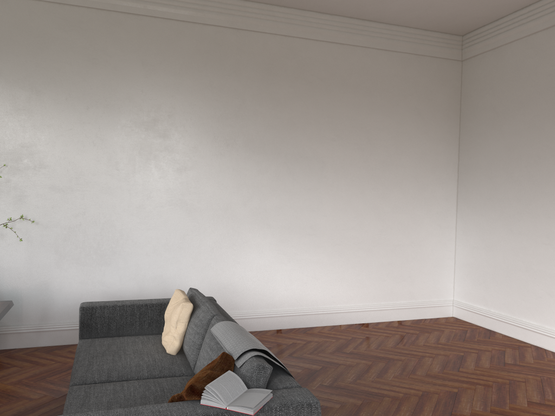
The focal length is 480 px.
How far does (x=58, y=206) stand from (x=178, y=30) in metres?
2.39

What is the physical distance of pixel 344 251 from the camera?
6330 mm

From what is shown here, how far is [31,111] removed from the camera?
5.04m

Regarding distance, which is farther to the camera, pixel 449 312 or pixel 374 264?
pixel 449 312

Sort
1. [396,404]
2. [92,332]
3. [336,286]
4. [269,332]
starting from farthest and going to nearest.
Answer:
1. [336,286]
2. [269,332]
3. [92,332]
4. [396,404]

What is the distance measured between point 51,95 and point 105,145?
29.0 inches

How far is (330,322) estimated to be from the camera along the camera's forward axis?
6295mm

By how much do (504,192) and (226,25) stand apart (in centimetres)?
400

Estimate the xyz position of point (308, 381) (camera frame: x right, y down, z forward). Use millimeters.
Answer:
(276, 1467, 4332)

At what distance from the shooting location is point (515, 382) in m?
4.42

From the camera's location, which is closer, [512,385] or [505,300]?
[512,385]

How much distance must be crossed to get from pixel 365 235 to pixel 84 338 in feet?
12.1

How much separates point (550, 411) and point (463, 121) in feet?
13.8

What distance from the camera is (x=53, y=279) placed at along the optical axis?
17.0 ft

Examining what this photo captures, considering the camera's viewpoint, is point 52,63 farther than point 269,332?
No

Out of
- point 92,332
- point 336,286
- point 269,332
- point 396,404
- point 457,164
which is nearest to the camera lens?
point 396,404

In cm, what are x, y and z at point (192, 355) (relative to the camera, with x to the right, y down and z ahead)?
(-63, 101, 356)

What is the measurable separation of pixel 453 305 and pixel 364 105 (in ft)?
10.2

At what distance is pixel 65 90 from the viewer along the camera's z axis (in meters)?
5.14

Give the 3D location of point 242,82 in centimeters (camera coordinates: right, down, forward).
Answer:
(-42, -163, 578)

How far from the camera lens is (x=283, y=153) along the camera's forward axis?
5991mm

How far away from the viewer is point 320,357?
500 cm

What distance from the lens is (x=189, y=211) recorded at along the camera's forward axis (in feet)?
18.5
